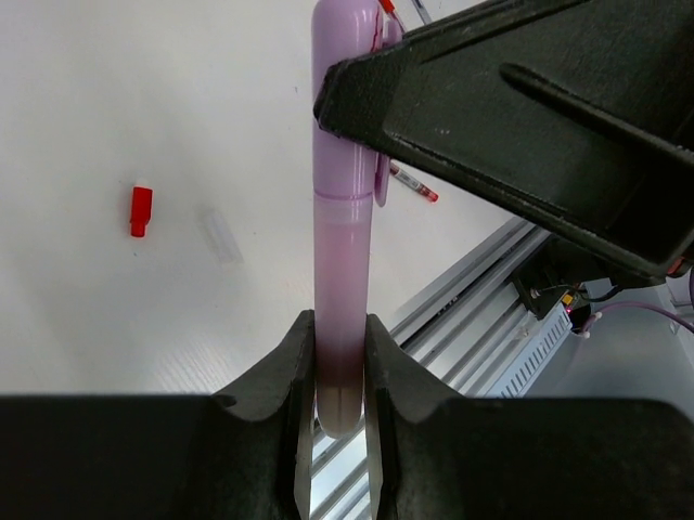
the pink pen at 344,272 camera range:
10.2 centimeters
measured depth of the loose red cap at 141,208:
28.8 centimeters
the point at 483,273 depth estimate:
49.5 centimeters
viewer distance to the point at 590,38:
7.8 centimeters
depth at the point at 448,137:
8.4 centimeters
